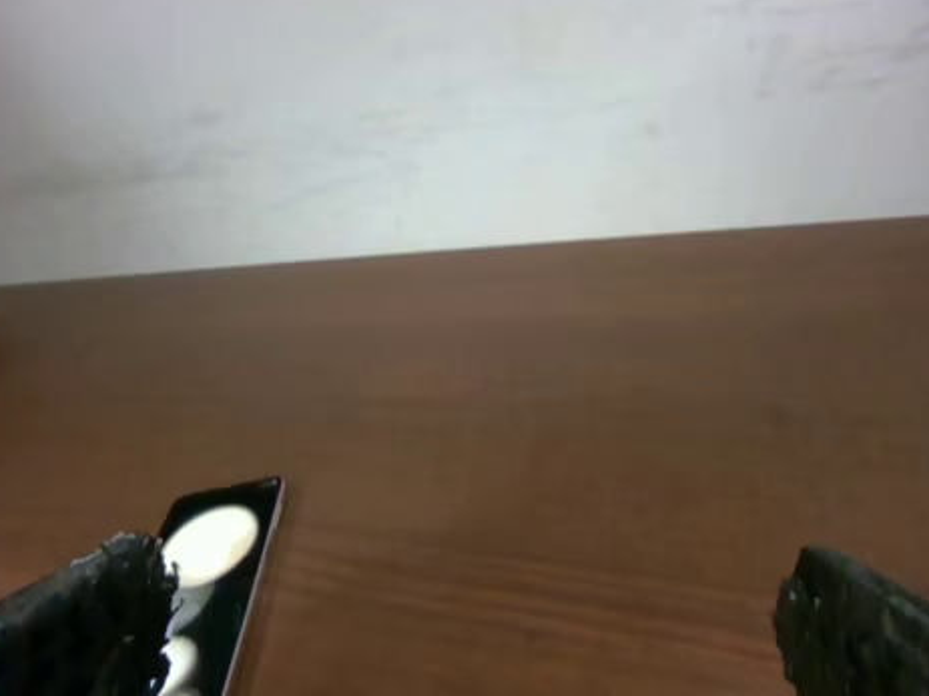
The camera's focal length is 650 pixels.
Q1. how far do I still have to push forward to be even with the phone
In meters, please.
A1. 0.216 metres ahead.

Q2. How far laterally do the gripper fingers have to travel to be aligned with the phone? In meters, please.
A2. About 0.151 metres to the left, I think.

